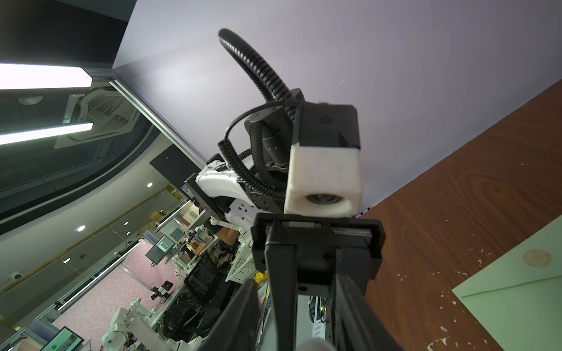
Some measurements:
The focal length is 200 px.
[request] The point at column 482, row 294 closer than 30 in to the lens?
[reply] Yes
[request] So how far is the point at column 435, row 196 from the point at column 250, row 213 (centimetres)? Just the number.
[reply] 50
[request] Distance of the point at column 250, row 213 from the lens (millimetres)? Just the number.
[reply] 449
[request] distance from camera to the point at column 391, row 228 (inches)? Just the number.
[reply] 23
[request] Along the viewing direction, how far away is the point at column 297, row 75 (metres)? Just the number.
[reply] 0.60
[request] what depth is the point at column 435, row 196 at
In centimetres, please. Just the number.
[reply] 54
